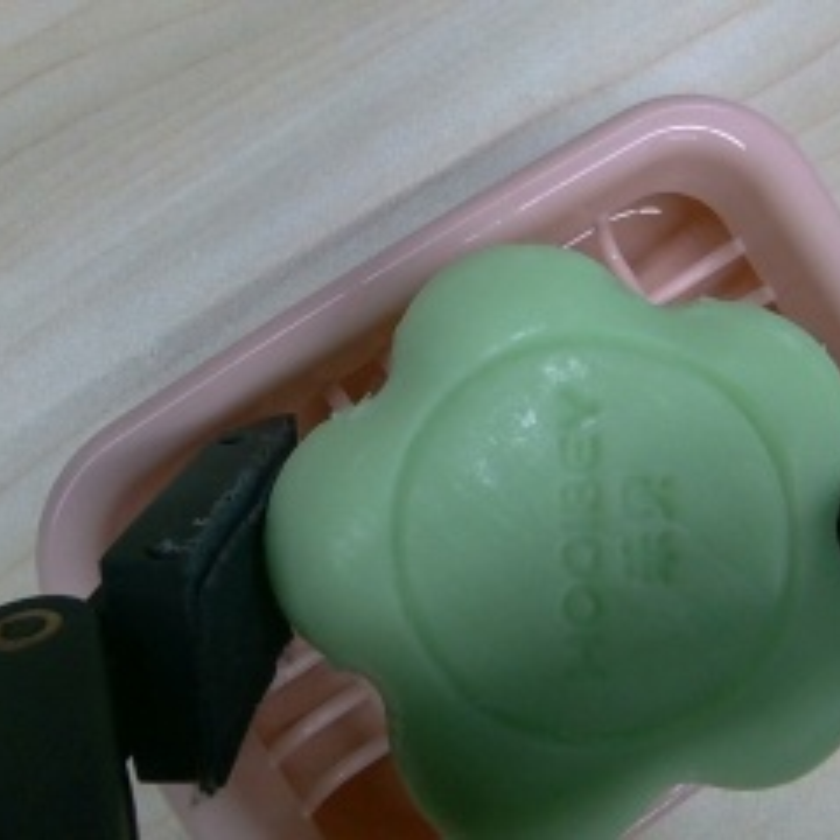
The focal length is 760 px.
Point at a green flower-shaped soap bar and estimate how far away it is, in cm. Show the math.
Position in the image: (554, 551)
Edge pixels: (275, 566), (833, 517)
Size in pixels = sqrt((833 - 275)^2 + (566 - 517)^2) = 560 px
Actual size: about 5.5 cm
Depth = focal length * actual size / size in pixels = 760 * 5.5 / 560 = 7.5 cm
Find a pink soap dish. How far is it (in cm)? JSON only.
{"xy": [684, 194], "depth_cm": 11.8}
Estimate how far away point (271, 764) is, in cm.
11.2
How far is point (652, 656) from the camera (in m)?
0.072
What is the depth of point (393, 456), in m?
0.071
